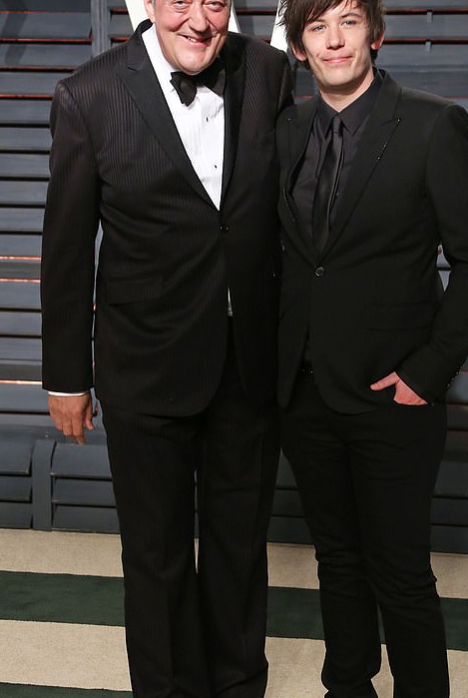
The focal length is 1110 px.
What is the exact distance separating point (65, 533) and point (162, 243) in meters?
2.31

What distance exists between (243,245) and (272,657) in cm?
142

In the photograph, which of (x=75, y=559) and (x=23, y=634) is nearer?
(x=23, y=634)

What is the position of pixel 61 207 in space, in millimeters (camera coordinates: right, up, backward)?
(-371, 305, -2410)

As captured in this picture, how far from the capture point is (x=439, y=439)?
2.34 meters

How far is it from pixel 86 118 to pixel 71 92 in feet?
0.21

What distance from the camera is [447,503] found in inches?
164

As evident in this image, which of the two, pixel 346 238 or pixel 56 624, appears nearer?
pixel 346 238

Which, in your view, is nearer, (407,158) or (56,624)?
(407,158)

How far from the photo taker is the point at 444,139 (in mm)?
2149

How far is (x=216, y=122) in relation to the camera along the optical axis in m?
2.44

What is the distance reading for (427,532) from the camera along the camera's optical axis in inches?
92.4

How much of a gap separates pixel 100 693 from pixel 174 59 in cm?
173

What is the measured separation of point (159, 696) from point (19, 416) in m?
2.22

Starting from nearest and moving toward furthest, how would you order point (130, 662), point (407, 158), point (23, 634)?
point (407, 158), point (130, 662), point (23, 634)

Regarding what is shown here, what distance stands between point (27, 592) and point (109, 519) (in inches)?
26.1

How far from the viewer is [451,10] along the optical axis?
13.6 feet

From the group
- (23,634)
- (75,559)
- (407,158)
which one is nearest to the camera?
(407,158)

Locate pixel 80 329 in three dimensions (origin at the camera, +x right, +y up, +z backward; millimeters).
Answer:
(-346, 45, -2520)

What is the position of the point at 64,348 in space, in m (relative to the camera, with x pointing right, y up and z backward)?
(-0.38, 0.00, -2.52)

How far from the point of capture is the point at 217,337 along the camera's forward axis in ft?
8.04

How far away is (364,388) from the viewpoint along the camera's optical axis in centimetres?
226

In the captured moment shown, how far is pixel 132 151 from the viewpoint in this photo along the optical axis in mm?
2361
